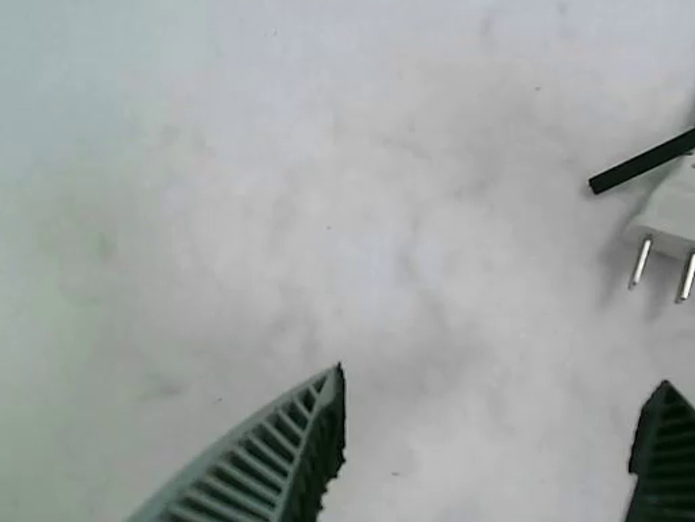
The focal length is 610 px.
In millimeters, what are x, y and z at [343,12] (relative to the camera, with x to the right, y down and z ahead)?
(-1, -72, 181)

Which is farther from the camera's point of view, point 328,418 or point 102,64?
point 102,64

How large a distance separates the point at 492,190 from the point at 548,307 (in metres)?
0.034

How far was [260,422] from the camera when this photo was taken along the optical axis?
0.348 ft

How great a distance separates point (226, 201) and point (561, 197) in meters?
0.092

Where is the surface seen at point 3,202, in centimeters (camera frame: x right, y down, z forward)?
(-10.2, -1.7, 18.7)

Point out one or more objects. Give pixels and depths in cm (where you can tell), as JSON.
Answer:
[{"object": "black cord", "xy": [688, 141]}, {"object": "bare white table", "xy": [218, 153], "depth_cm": 17.9}]

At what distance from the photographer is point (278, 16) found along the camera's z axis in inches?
7.26

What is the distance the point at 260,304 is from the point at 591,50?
0.371 feet

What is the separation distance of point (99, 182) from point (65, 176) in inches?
0.43

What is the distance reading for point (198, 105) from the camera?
18.3 centimetres

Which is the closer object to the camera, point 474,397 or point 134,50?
point 474,397

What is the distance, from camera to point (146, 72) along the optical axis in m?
0.188

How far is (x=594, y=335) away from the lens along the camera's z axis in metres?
0.154

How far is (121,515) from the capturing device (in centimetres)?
16.3

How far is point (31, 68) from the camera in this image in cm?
19.4

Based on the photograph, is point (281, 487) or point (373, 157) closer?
point (281, 487)

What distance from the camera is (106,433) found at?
0.168m
